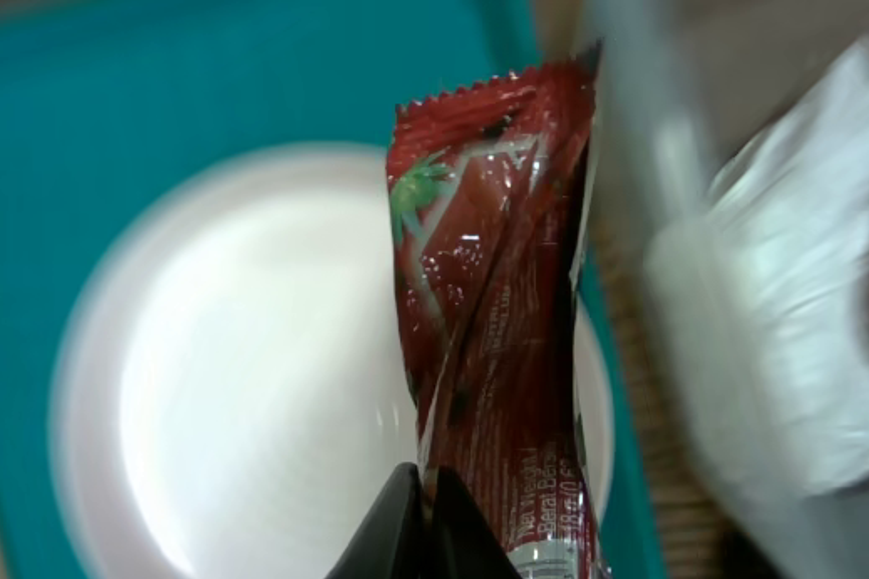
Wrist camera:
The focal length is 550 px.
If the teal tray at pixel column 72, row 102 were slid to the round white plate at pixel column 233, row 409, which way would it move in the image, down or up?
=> Down
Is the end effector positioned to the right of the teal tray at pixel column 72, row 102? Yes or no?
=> Yes
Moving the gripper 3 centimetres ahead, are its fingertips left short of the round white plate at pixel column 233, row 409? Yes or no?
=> Yes
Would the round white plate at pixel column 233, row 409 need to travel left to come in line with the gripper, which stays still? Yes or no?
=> No
